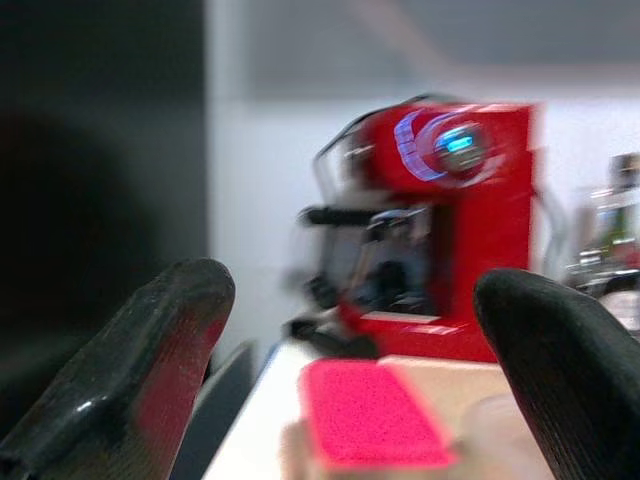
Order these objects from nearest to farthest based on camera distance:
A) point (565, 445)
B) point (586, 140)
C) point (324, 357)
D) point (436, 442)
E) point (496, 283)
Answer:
point (565, 445), point (496, 283), point (436, 442), point (324, 357), point (586, 140)

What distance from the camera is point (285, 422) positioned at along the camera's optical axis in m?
0.311

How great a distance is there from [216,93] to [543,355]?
2.211 feet

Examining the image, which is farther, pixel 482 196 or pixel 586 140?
pixel 586 140

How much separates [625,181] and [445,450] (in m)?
0.520

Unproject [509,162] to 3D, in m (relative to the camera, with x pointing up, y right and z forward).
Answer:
(0.082, 0.199, 0.434)

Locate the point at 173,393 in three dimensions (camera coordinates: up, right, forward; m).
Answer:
(-0.026, -0.026, 0.069)

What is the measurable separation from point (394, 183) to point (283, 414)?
26.3 cm

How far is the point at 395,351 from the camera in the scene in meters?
0.459

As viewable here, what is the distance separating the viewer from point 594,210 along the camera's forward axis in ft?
1.848

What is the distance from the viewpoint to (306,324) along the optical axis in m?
0.508

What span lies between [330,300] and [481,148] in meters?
0.255

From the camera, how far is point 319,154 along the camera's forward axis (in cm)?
64.7

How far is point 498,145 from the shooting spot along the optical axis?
43.1 centimetres

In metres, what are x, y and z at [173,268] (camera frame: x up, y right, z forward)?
(-0.006, -0.032, 0.086)

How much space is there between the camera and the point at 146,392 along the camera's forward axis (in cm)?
6.1

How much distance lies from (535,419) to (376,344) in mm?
349

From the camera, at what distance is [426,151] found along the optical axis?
1.430ft

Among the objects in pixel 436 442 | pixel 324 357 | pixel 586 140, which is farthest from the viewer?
pixel 586 140

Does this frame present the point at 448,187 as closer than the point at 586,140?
Yes

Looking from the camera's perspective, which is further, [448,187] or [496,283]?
[448,187]

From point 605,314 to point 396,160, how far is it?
38.9 cm

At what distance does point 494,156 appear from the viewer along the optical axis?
17.01 inches
